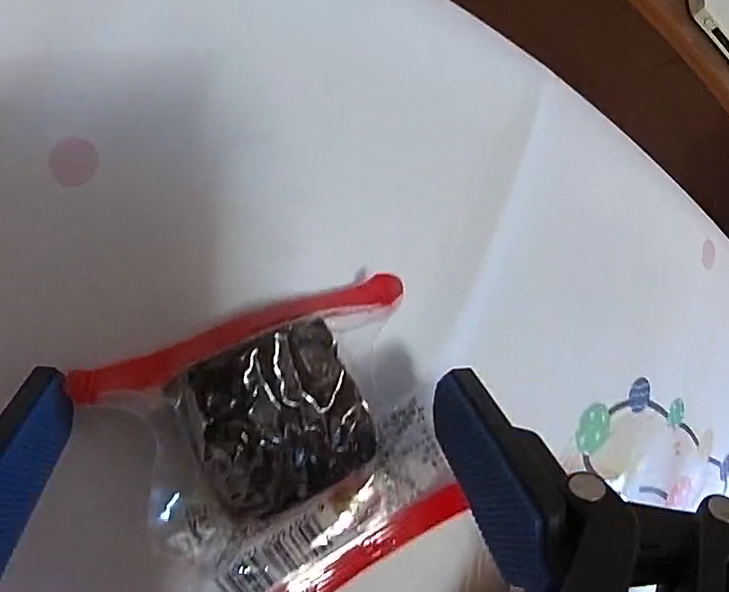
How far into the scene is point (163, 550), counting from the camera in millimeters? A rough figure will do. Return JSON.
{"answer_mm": 113}

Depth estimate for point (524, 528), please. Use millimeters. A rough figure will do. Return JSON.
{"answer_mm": 78}

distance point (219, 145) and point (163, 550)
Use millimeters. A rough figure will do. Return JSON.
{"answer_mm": 101}

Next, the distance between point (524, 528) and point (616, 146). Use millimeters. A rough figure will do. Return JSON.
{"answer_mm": 141}

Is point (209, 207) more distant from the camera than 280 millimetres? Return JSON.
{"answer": false}

